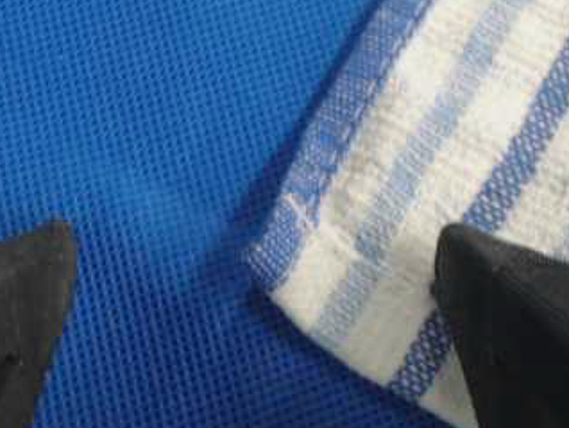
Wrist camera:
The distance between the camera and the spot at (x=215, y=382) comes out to 0.161 m.
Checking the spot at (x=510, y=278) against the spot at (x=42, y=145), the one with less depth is the spot at (x=510, y=278).
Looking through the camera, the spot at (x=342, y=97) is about 0.172 m away.
